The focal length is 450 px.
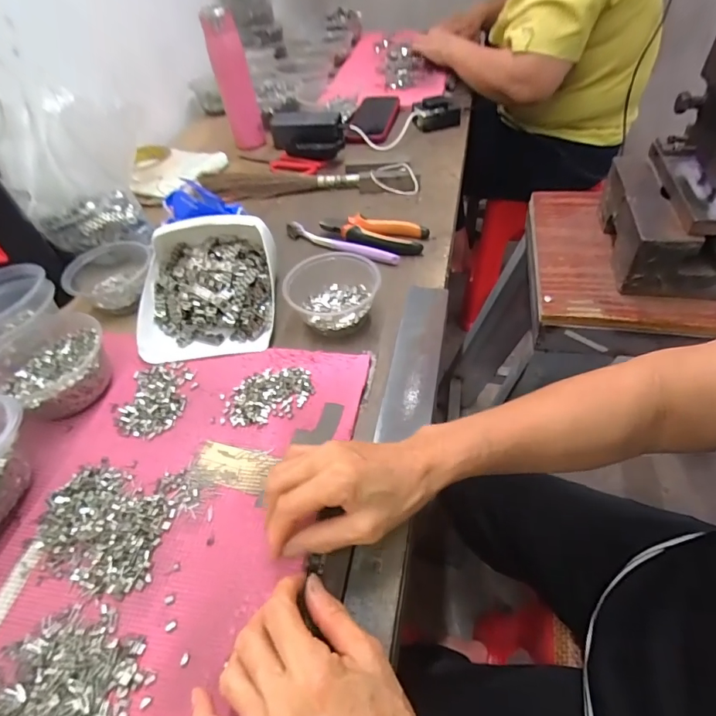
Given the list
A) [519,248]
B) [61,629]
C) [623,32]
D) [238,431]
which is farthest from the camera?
[623,32]

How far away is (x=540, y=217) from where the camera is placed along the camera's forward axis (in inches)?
26.99

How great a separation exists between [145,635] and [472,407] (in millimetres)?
1026

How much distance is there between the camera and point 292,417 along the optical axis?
1.393 feet

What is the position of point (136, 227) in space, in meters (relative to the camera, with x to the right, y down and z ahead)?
(-0.313, -0.184, 0.629)

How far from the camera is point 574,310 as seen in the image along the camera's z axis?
1.782 feet

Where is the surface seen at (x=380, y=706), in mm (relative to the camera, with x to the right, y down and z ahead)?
(12, 186, 238)

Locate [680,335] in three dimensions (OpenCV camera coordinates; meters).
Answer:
(0.377, -0.026, 0.522)

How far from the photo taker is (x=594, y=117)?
965mm

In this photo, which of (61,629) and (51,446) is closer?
(61,629)

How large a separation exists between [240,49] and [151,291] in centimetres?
49.5

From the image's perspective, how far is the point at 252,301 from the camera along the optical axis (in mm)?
509

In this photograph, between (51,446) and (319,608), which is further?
(51,446)

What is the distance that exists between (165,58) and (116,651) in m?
1.07

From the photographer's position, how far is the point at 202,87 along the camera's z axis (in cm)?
96.7

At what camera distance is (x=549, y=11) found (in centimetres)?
80.5

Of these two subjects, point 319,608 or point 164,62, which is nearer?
point 319,608

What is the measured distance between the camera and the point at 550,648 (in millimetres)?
520

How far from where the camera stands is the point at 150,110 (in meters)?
0.98

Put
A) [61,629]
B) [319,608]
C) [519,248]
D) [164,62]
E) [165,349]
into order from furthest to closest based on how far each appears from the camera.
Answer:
1. [164,62]
2. [519,248]
3. [165,349]
4. [61,629]
5. [319,608]

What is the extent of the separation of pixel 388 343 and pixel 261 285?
0.531 feet

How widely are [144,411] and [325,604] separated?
0.26 m

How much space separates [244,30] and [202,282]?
98.9 cm
